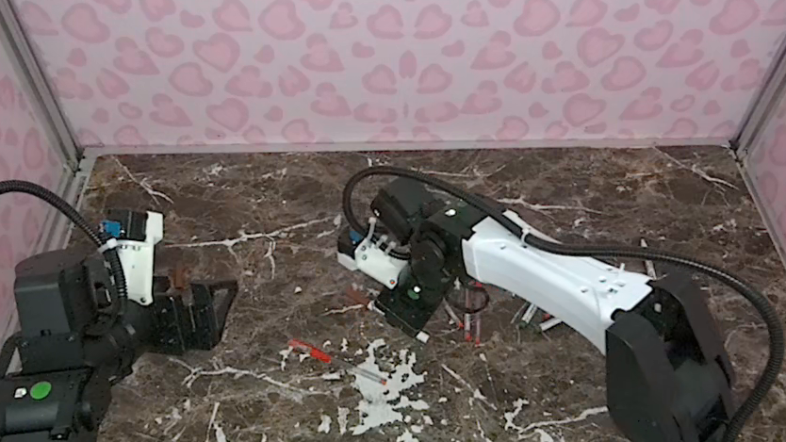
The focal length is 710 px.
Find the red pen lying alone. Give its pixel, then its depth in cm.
(296, 343), 98.7 cm
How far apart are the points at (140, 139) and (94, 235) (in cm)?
64.6
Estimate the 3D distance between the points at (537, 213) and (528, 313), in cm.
19.6
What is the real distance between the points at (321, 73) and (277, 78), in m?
0.075
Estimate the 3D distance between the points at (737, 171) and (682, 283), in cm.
74.1
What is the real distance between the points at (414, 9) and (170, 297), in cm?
60.6
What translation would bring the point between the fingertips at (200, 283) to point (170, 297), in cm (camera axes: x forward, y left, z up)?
-11.2, 0.1, -0.1
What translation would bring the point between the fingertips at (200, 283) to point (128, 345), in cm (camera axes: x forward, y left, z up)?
-13.4, 3.3, -4.3
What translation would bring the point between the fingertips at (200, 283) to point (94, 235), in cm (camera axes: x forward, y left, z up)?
-12.7, 6.7, 5.8
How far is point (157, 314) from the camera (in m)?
0.681
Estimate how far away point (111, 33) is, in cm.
109.5
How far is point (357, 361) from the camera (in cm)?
97.0
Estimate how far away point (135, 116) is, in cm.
122.0
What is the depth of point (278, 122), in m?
1.238
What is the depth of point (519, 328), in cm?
100.0
